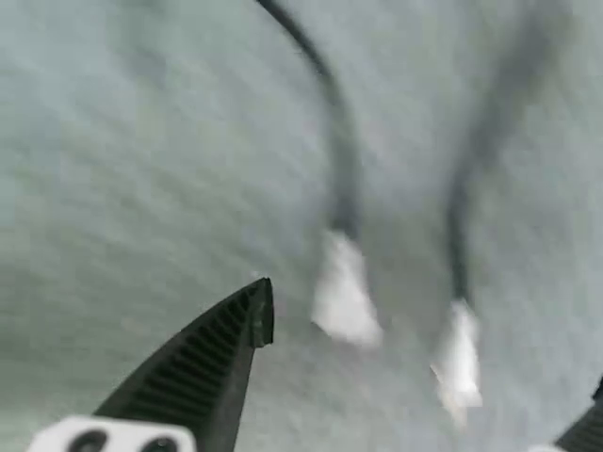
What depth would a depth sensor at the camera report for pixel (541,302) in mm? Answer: About 219 mm.
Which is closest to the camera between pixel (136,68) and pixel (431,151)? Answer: Pixel (136,68).
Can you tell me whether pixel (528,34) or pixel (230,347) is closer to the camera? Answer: Pixel (230,347).
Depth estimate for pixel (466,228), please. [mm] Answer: About 194 mm.
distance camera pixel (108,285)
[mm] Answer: About 172 mm.
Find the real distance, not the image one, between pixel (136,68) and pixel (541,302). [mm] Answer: About 213 mm.
